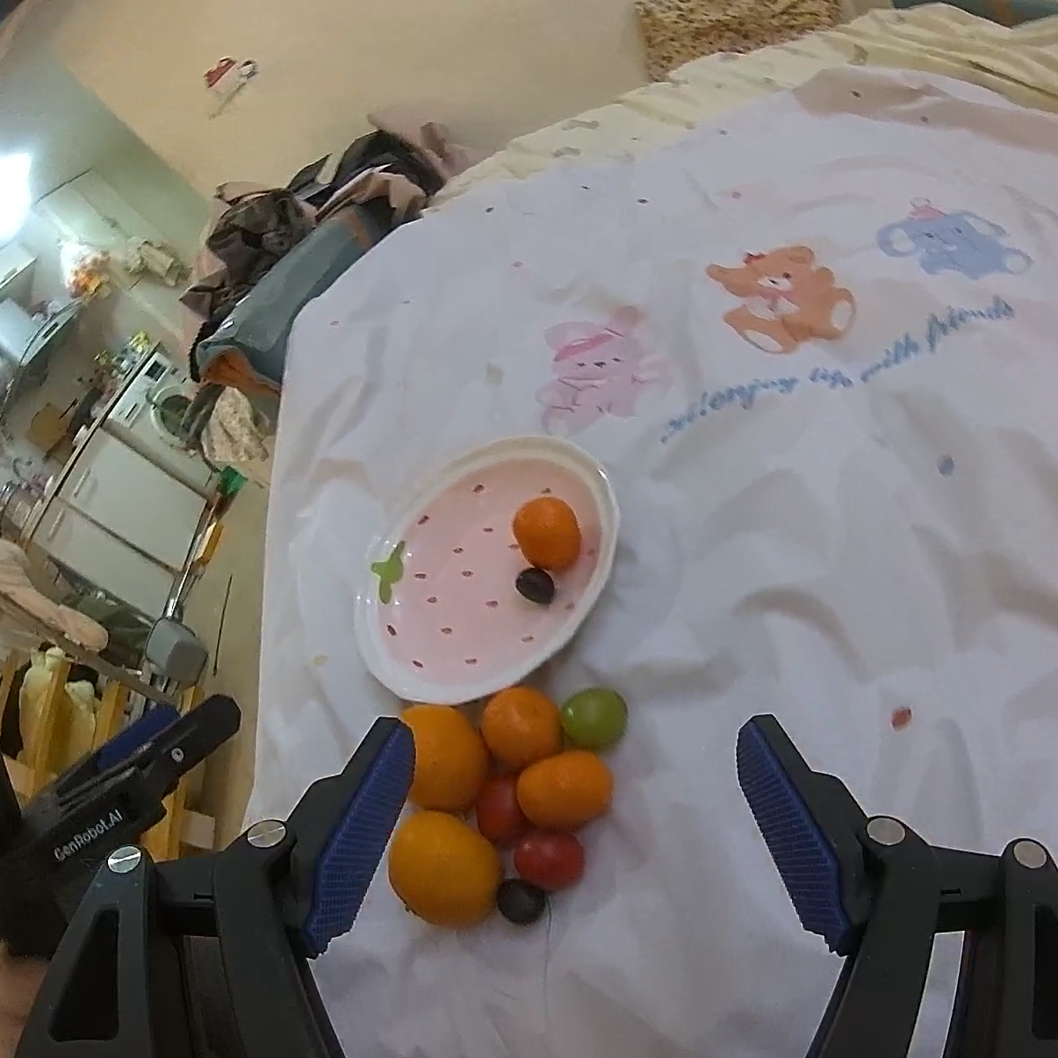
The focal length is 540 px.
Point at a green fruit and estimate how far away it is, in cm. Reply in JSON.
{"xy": [594, 715], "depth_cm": 25.7}
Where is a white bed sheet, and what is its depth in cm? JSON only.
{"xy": [1028, 529], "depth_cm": 18.6}
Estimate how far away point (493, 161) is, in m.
0.790
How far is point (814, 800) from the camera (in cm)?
8.3
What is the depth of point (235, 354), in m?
0.486
